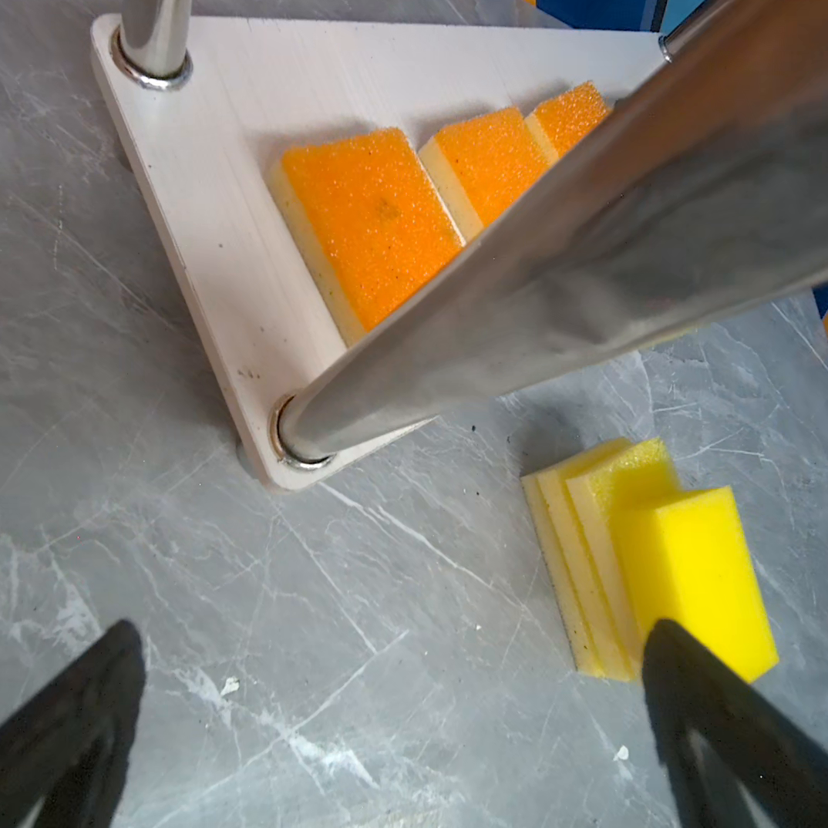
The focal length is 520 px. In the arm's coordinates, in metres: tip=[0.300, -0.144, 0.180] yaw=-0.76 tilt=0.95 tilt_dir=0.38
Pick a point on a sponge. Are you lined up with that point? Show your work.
Sponge: pixel (679, 543)
Where the gripper would land if it went straight down: (207, 604)
Offset right in the picture ≈ 0.206 m
Offset up in the picture ≈ 0.024 m
Picture right, in the arm's axes = (cos(yaw), sin(yaw)) = (cos(-0.76), sin(-0.76)) = (0.725, -0.689)
Picture up, in the arm's axes = (-sin(yaw), cos(yaw)) = (0.689, 0.725)
Move = offset right × picture right + offset up × picture up = 0.206 × (0.725, -0.689) + 0.024 × (0.689, 0.725) = (0.166, -0.125) m
New position = tip + move = (0.300, -0.144) + (0.166, -0.125) = (0.466, -0.269) m
Length of the move = √(0.166² + (-0.125)²) = 0.208 m
Lined up (within 0.02 m)? 0.208 ≥ 0.02, so no
